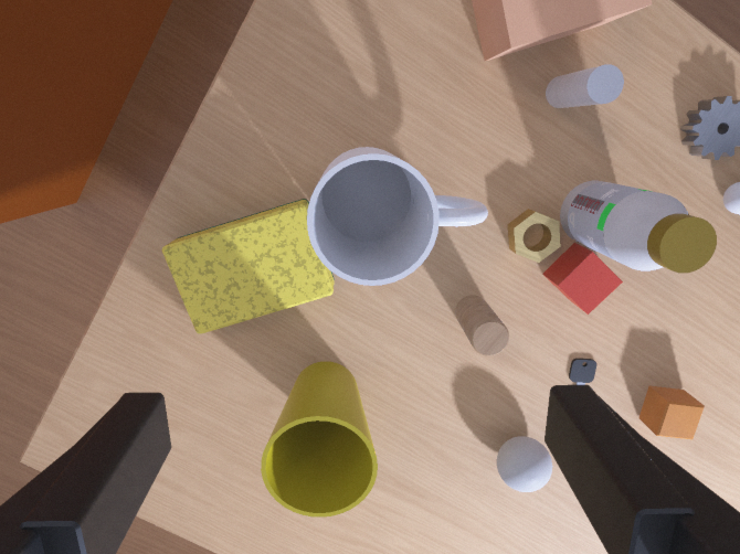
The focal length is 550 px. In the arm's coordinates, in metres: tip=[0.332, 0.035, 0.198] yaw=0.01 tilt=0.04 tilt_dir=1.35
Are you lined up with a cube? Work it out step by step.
Cube: at (582, 277)
Where the gripper would land: (351, 212)
Error right in the picture ≈ 0.160 m
Error up in the picture ≈ -0.044 m
Picture right, in the arm's axes = (cos(yaw), sin(yaw)) = (cos(0.01), sin(0.01)) = (1.000, 0.010)
Picture up, in the arm's axes = (-sin(yaw), cos(yaw)) = (-0.010, 1.000)
Move = error right * picture right + error up * picture up = 0.160 * (1.000, 0.010) + (-0.044) * (-0.010, 1.000) = (0.160, -0.042) m
New position = tip + move = (0.332, 0.035) + (0.160, -0.042) = (0.492, -0.007) m
Distance to move = sqrt(0.160^2 + (-0.042)^2) = 0.165 m
Lined up (within 0.02 m)? 0.165 >= 0.02, so no
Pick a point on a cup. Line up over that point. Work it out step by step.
Cup: at (320, 449)
Where the gripper would land: (351, 212)
Error right in the picture ≈ -0.027 m
Error up in the picture ≈ -0.168 m
Picture right, in the arm's axes = (cos(yaw), sin(yaw)) = (cos(0.01), sin(0.01)) = (1.000, 0.010)
Picture up, in the arm's axes = (-sin(yaw), cos(yaw)) = (-0.010, 1.000)
Move = error right * picture right + error up * picture up = -0.027 * (1.000, 0.010) + (-0.168) * (-0.010, 1.000) = (-0.025, -0.168) m
New position = tip + move = (0.332, 0.035) + (-0.025, -0.168) = (0.307, -0.133) m
Distance to move = sqrt((-0.025)^2 + (-0.168)^2) = 0.170 m
Lined up to begin with (within 0.02 m)? 0.170 >= 0.02, so no
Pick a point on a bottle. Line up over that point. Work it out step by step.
Bottle: at (637, 227)
Where the gripper would land: (351, 212)
Error right in the picture ≈ 0.159 m
Error up in the picture ≈ 0.002 m
Picture right, in the arm's axes = (cos(yaw), sin(yaw)) = (cos(0.01), sin(0.01)) = (1.000, 0.010)
Picture up, in the arm's axes = (-sin(yaw), cos(yaw)) = (-0.010, 1.000)
Move = error right * picture right + error up * picture up = 0.159 * (1.000, 0.010) + 0.002 * (-0.010, 1.000) = (0.159, 0.004) m
New position = tip + move = (0.332, 0.035) + (0.159, 0.004) = (0.491, 0.039) m
Distance to move = sqrt(0.159^2 + 0.004^2) = 0.159 m
Lined up to begin with (within 0.02 m)? 0.159 >= 0.02, so no
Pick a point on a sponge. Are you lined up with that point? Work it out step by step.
Sponge: at (247, 267)
Where the gripper would land: (351, 212)
Error right in the picture ≈ -0.071 m
Error up in the picture ≈ -0.032 m
Picture right, in the arm's axes = (cos(yaw), sin(yaw)) = (cos(0.01), sin(0.01)) = (1.000, 0.010)
Picture up, in the arm's axes = (-sin(yaw), cos(yaw)) = (-0.010, 1.000)
Move = error right * picture right + error up * picture up = -0.071 * (1.000, 0.010) + (-0.032) * (-0.010, 1.000) = (-0.071, -0.033) m
New position = tip + move = (0.332, 0.035) + (-0.071, -0.033) = (0.261, 0.002) m
Distance to move = sqrt((-0.071)^2 + (-0.033)^2) = 0.078 m
Lined up (within 0.02 m)? 0.078 >= 0.02, so no
